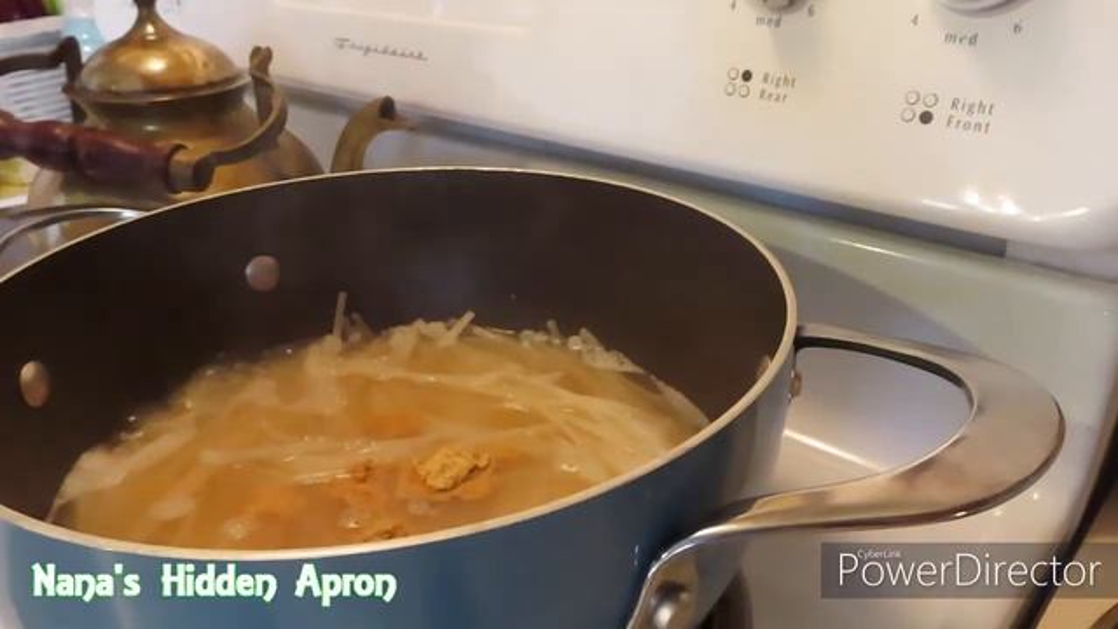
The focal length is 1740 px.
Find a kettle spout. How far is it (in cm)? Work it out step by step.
Position in the image: (365, 133)
Endpoints: (331, 170), (395, 102)
Size in the image = √((395 - 331)² + (170 - 102)²) = 93 px
Real size ≈ 5.0 cm
Depth = focal length × real size / size in the image = 1740 × 5.0 / 93 = 93.5 cm
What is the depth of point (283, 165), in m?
0.935
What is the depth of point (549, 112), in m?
0.853
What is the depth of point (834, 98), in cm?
76.3
